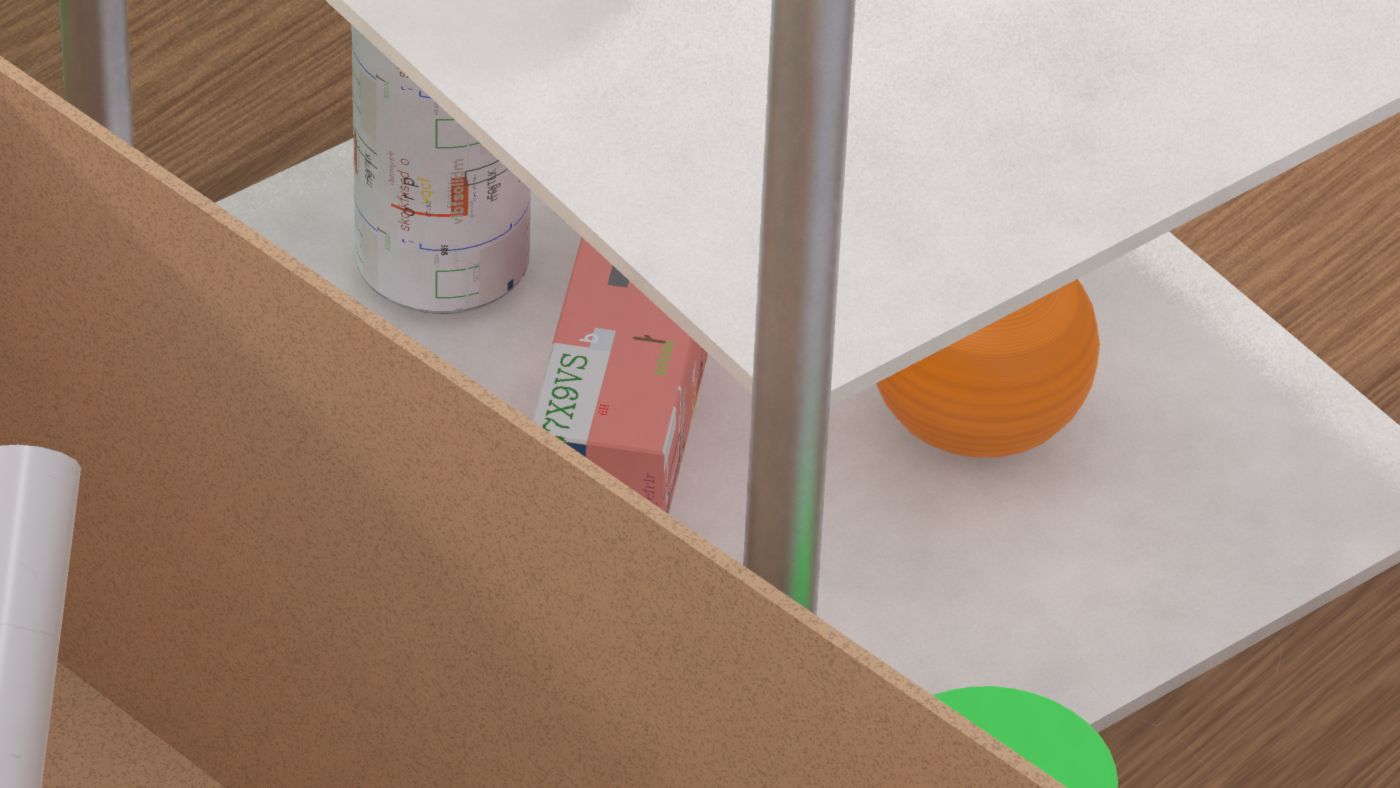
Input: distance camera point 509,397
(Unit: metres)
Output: The depth is 1.7 meters.
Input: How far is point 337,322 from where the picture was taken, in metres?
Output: Depth: 1.5 meters.
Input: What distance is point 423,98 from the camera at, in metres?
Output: Point 423,98 sits about 1.7 meters away.
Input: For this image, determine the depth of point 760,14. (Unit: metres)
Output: About 1.6 meters.
